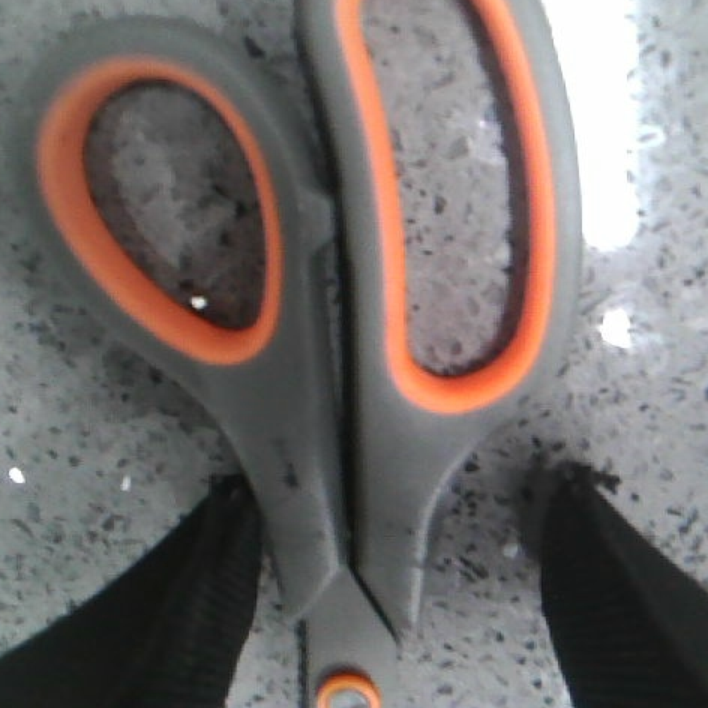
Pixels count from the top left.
Operator: Along the gripper frame's vertical axis, how far is the orange-lined grey scissors @ (303, 321) from where the gripper points? Use a full sentence.
Robot: The TCP, moving up or down in the tool frame to center on the orange-lined grey scissors @ (303, 321), needs to go 3.3 cm up.
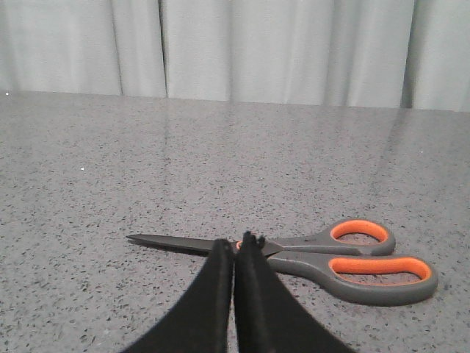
Operator: Along the gripper frame's vertical axis, how far is the scissors @ (308, 267) from where the gripper points? Use a full sentence.
Robot: The TCP, moving up or down in the tool frame to center on the scissors @ (308, 267), needs to go 7.2 cm down.
